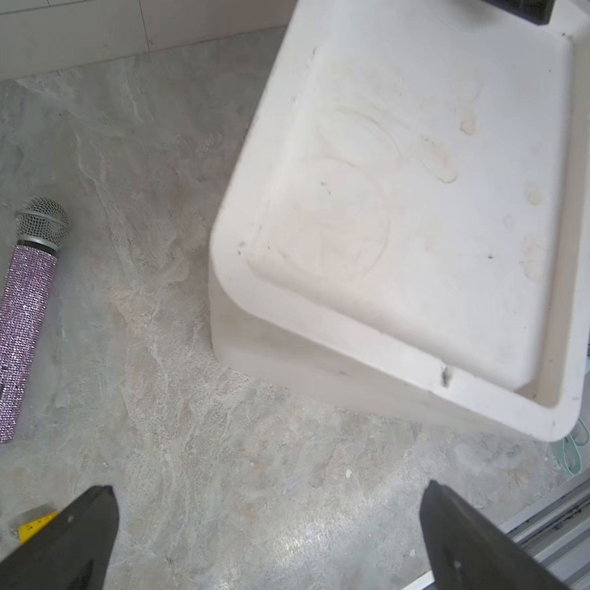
Relative to the jaws and in their own frame, the microphone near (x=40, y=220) is 9 inches to the left, 1 inch up and 11 inches forward.
